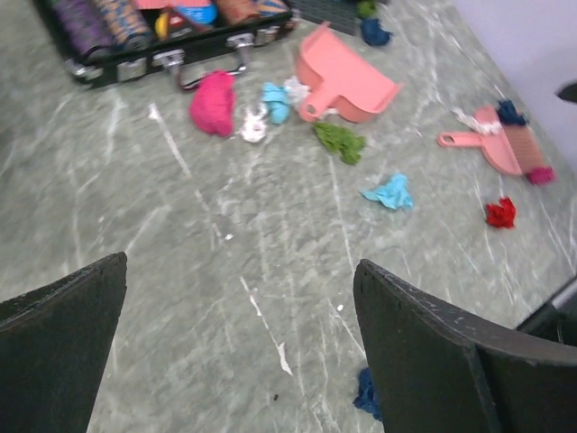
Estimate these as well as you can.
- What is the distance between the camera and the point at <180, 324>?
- From the lens, the point at <180, 324> is about 359 mm away.
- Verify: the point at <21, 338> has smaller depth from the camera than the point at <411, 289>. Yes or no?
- yes
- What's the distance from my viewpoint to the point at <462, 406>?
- Seen from the camera, the point at <462, 406> lies at a depth of 73 mm.
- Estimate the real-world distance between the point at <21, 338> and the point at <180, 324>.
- The actual distance between the point at <21, 338> and the point at <180, 324> is close to 294 mm.
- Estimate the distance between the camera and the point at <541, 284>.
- From where the picture was taken, the point at <541, 284> is about 557 mm away.
